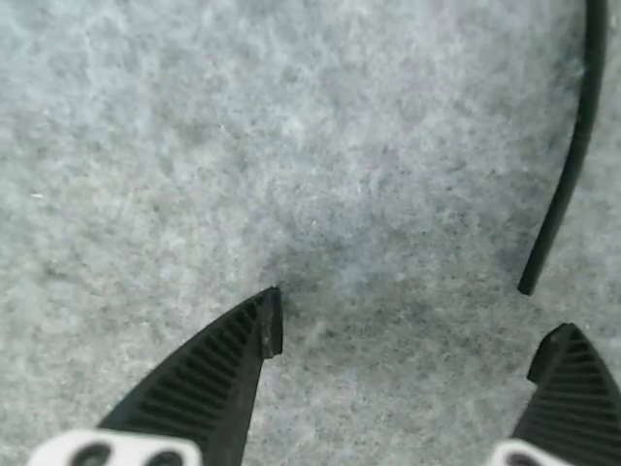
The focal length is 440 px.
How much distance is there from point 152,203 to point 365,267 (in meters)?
0.060

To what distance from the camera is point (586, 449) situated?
7.7cm

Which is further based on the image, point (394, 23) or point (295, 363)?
point (295, 363)

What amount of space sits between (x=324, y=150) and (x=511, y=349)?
0.081 m

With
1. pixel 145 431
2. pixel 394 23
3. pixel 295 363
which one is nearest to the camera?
pixel 145 431

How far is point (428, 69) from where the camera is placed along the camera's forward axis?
110mm

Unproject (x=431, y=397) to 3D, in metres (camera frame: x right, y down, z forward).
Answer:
(0.034, 0.050, 0.133)

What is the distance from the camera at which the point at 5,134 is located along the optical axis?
0.110 meters

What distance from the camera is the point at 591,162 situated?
0.388 feet

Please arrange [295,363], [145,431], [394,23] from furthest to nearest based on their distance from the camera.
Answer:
[295,363]
[394,23]
[145,431]

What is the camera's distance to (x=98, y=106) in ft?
0.358

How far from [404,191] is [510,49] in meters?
0.043

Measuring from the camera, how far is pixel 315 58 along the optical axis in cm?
10.8

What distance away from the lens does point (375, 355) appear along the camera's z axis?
129mm

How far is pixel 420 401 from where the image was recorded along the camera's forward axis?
0.133m

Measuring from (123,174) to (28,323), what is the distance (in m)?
0.051

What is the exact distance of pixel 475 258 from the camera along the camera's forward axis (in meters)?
0.124

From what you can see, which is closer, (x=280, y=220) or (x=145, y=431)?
(x=145, y=431)

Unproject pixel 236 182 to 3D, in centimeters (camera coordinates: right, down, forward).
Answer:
(-2.2, -1.4, 11.5)

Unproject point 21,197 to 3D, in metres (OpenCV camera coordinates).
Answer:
(-0.077, -0.009, 0.114)

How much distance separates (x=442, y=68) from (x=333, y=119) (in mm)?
30

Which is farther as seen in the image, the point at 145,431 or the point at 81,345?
the point at 81,345

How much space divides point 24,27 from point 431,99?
0.100 meters
